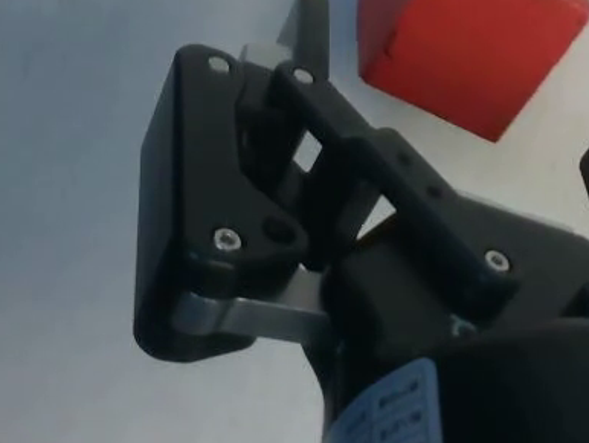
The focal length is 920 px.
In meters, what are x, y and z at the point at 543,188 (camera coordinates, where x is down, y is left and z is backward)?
(-0.012, -0.095, -0.348)

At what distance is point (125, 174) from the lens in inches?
14.00

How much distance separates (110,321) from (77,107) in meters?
0.11

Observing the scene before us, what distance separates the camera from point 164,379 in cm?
43.1

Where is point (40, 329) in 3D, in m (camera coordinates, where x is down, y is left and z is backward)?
(0.047, 0.110, -0.413)

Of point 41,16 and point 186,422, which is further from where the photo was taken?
point 186,422

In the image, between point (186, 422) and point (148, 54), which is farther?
point (186, 422)

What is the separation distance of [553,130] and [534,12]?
0.09 m

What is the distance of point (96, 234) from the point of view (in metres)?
0.38

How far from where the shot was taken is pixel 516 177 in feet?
1.13

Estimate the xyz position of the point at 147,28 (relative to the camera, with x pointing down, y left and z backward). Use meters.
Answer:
(-0.065, 0.049, -0.315)

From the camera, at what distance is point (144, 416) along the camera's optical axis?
0.45 m

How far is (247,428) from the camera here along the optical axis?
0.45 metres

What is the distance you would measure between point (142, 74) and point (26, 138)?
0.05 m

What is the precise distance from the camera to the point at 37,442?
18.32 inches

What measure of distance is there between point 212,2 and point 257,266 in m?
0.18

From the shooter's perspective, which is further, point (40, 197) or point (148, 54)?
point (40, 197)

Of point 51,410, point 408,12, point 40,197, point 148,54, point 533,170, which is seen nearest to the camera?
point 408,12

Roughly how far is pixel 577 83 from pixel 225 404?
22.3cm

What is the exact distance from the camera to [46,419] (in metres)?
0.45

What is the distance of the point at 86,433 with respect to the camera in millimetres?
459

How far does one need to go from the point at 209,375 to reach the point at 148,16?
181 mm

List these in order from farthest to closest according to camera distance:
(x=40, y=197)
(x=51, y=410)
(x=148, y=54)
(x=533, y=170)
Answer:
(x=51, y=410) > (x=40, y=197) > (x=533, y=170) > (x=148, y=54)
